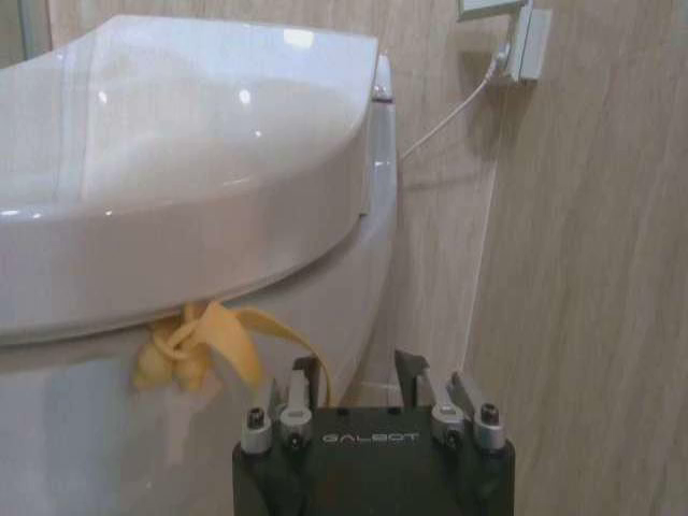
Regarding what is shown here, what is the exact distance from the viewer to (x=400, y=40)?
65.9 centimetres

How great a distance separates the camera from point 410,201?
2.353 ft

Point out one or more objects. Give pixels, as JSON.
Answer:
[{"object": "yellow ribbon", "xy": [198, 342]}, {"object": "toilet bowl", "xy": [76, 429]}]

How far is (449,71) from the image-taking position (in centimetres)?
66.2

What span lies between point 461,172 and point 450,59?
6.38 inches

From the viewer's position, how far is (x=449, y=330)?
29.51 inches

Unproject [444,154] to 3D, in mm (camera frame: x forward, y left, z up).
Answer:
(690, -195, 166)

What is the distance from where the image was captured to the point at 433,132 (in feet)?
2.24

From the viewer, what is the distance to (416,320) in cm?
75.2

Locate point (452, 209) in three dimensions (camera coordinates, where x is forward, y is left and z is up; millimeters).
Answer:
(708, -215, 86)

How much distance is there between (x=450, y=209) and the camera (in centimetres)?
70.8

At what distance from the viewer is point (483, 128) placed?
0.67m
